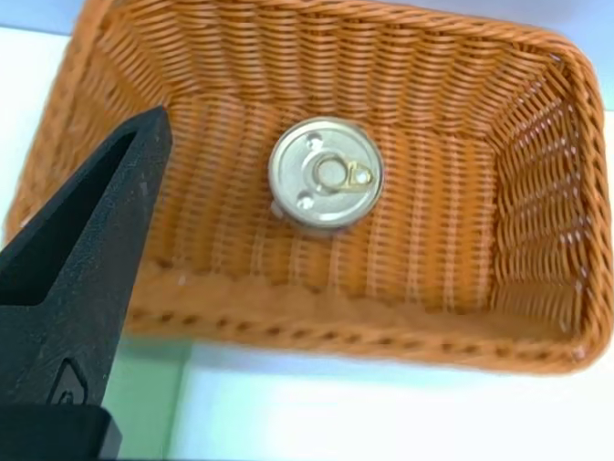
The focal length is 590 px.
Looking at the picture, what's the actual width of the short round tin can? Approx. 2.6 inches.
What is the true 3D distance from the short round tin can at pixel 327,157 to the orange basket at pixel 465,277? Approx. 4.5 inches.
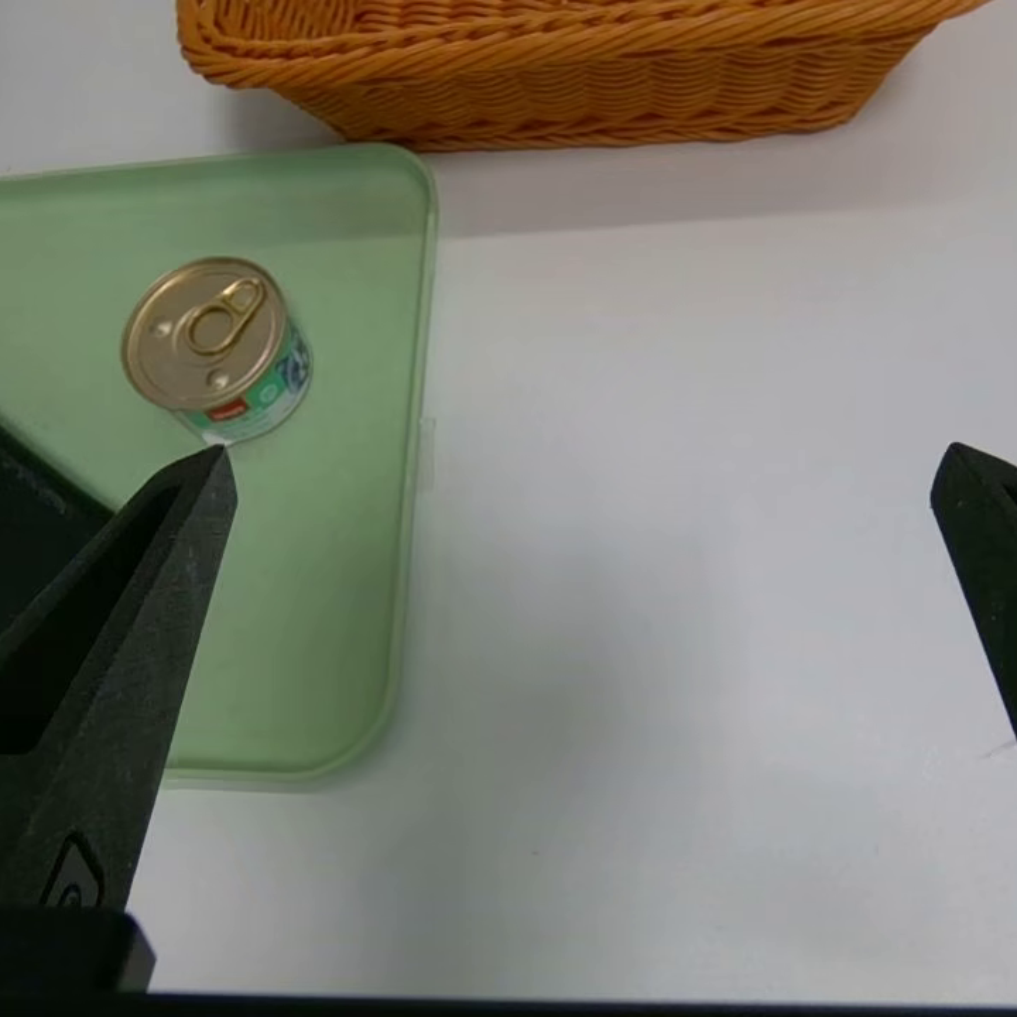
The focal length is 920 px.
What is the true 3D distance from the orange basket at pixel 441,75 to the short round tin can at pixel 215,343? Approx. 5.0 inches.
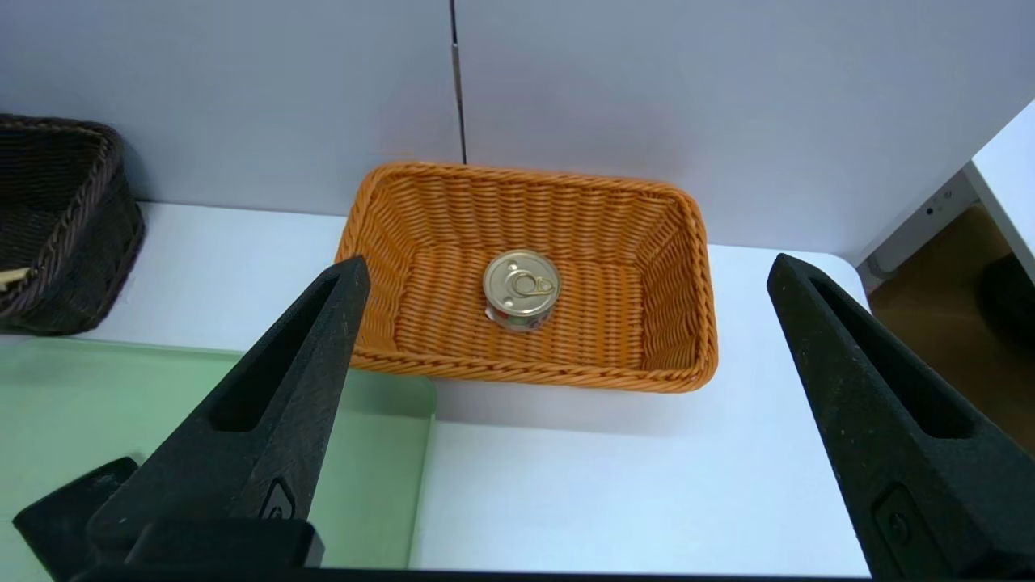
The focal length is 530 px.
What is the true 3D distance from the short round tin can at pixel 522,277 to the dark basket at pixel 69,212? Approx. 14.3 inches.
